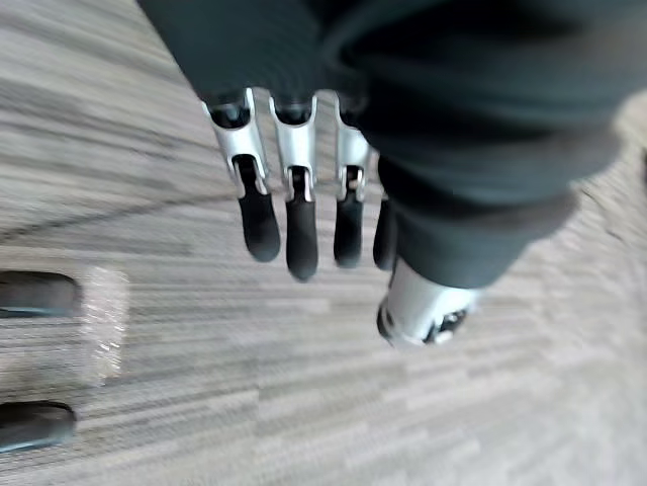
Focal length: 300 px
Which has the larger depth value, pixel (263, 284) or pixel (519, 162)?
pixel (263, 284)

I want to know how far pixel (538, 32) is from the camera.
about 1.9 inches

Identify the one closer to the camera: pixel (331, 66) or pixel (147, 419).
pixel (331, 66)

which of pixel (222, 450) and pixel (387, 381) does the camera see from farther away
pixel (387, 381)

Find the distance between pixel (519, 162) and pixel (222, 450).
about 27.9 inches

